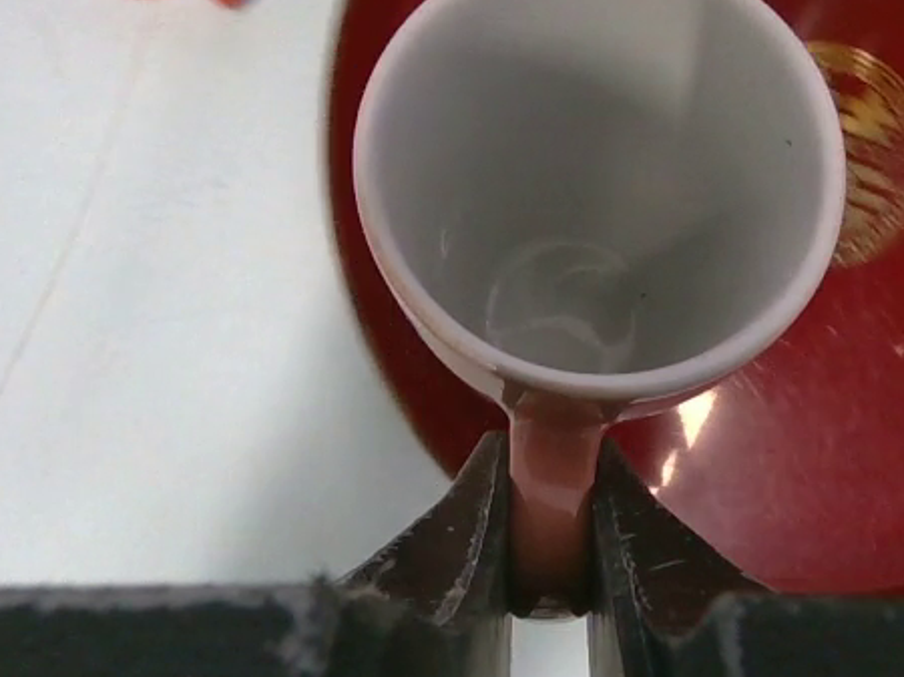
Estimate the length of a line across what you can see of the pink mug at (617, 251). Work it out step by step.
Real size ≈ 6.0 cm
Edges: (420, 331), (841, 162)
Apparent size = √((841 − 420)² + (331 − 162)²) = 454 px
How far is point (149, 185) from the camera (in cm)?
25.5
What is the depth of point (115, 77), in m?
0.25
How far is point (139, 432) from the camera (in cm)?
25.9
